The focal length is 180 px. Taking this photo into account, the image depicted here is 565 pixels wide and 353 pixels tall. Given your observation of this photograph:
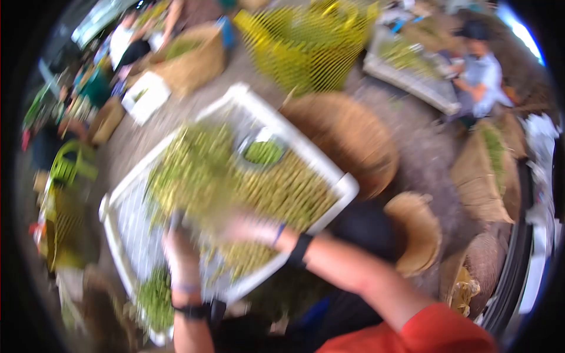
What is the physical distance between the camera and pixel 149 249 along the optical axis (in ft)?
1.395

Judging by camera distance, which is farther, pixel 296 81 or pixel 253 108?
pixel 296 81

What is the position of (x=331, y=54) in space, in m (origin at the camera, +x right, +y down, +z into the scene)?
(0.175, -0.535, 0.642)

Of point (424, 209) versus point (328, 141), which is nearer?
point (424, 209)

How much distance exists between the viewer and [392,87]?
3.789 ft

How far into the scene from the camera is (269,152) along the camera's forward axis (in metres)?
0.546

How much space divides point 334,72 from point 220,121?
608mm

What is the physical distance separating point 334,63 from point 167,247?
0.922 metres

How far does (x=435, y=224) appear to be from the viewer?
54.5 cm

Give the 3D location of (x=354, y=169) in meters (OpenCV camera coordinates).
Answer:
(0.314, -0.039, 0.855)

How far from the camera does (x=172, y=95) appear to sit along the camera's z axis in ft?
3.506

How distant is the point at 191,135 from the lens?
530 mm

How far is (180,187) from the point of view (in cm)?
44.2

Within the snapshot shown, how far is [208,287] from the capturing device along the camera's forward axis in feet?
1.305

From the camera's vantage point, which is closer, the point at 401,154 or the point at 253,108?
the point at 253,108

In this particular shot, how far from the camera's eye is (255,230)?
1.006 feet

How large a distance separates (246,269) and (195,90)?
1319 mm

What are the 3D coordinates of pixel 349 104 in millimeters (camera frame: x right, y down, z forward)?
(298, -376, 845)

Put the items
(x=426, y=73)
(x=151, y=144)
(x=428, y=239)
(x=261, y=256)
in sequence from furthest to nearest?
(x=151, y=144)
(x=426, y=73)
(x=428, y=239)
(x=261, y=256)

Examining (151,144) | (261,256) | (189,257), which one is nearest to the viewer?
(189,257)

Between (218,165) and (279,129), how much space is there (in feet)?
0.732

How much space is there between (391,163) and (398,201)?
0.162 metres

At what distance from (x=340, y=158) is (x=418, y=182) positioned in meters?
0.511
